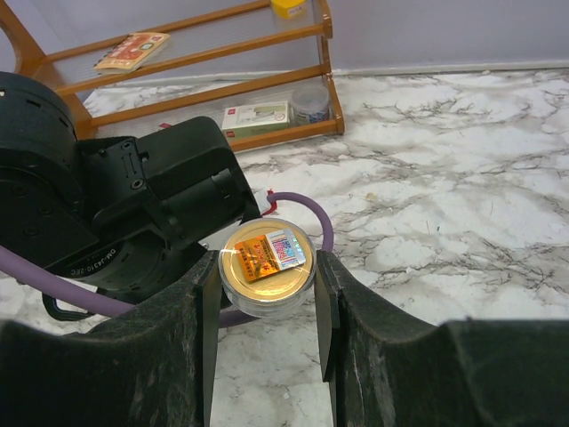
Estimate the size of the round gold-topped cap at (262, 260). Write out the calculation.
Physical size: about 3.7 cm
Endpoints: (220, 260), (314, 260)
Size in pixels = 314 - 220 = 94 px
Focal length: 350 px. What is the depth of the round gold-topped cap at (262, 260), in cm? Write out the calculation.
Distance from the camera = focal length * physical size / size in pixels = 350 * 3.7 / 94 = 13.8 cm
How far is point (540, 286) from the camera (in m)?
0.37
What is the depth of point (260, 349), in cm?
38.5
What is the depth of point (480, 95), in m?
0.56
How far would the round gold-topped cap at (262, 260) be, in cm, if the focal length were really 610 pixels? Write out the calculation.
Distance from the camera = focal length * physical size / size in pixels = 610 * 3.7 / 94 = 24.0 cm
